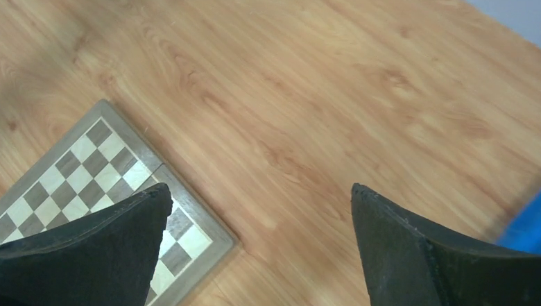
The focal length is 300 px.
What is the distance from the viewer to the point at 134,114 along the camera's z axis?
44.5cm

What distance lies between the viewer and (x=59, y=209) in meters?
0.402

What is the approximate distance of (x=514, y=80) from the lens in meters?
0.383

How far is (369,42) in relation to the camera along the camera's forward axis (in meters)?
0.420

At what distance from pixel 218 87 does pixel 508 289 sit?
419mm

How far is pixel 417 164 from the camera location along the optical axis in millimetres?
379

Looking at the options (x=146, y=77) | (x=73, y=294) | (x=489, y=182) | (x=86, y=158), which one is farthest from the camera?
(x=146, y=77)

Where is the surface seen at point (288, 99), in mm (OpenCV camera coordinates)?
(25, -75, 418)

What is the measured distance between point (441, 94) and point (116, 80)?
473mm

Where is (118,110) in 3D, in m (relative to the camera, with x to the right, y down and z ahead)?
(-0.227, -0.063, 0.444)

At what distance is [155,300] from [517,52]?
1.847 feet

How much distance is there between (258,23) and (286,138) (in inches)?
7.23

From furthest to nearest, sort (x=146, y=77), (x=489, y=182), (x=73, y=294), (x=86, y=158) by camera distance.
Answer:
(x=146, y=77) > (x=86, y=158) > (x=489, y=182) > (x=73, y=294)

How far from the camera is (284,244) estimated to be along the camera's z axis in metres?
0.380

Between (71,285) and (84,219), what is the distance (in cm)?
2.6

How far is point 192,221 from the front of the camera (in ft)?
1.233

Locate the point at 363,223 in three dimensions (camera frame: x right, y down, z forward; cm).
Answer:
(3.9, 3.0, 12.6)

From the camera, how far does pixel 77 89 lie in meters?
0.467

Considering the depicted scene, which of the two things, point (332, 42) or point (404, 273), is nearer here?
point (404, 273)

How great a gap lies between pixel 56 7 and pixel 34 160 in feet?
0.870

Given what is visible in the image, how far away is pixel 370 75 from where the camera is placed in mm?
410

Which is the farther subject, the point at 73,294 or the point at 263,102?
the point at 263,102

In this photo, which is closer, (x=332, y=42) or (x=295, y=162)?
(x=295, y=162)
